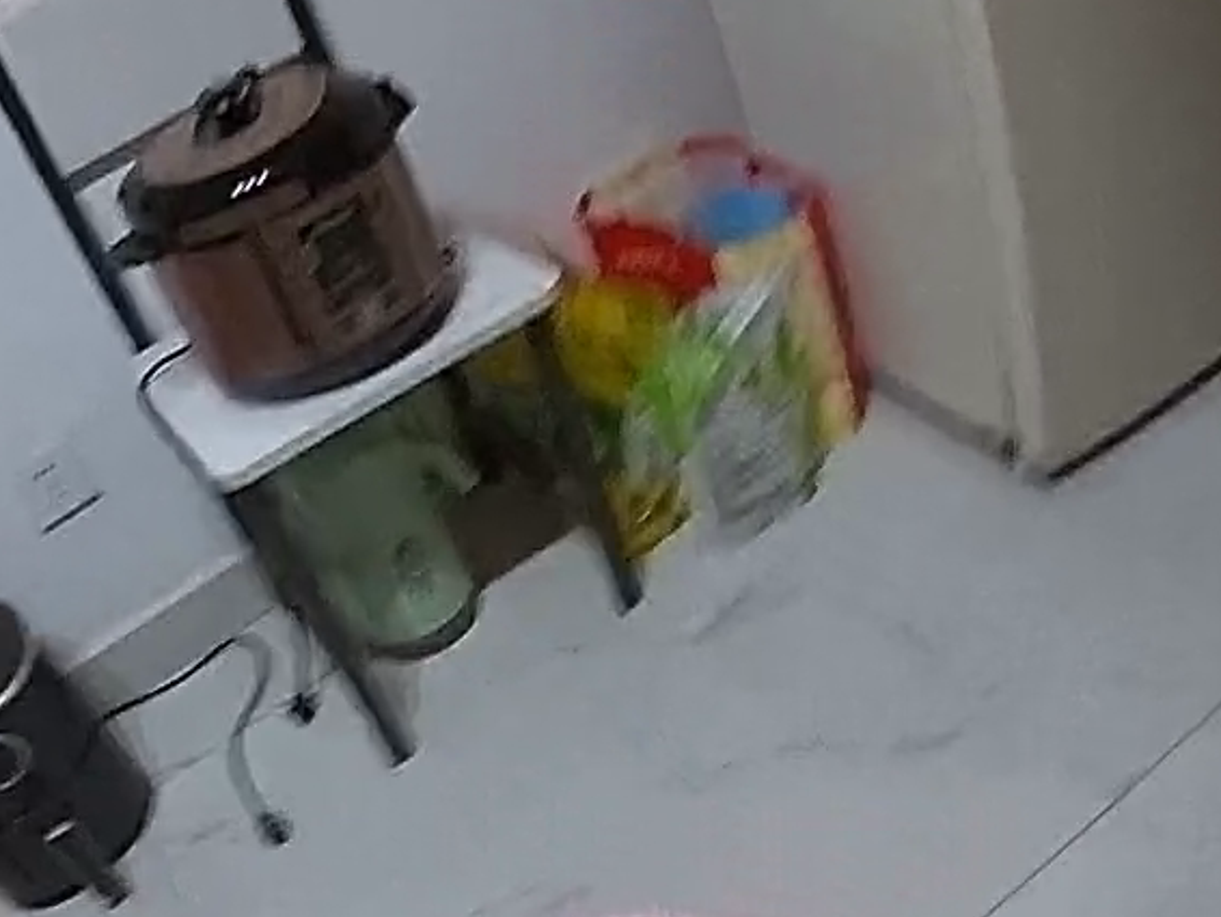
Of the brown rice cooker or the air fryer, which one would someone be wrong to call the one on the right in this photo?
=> the air fryer
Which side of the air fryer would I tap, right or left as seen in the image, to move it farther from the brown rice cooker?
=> right
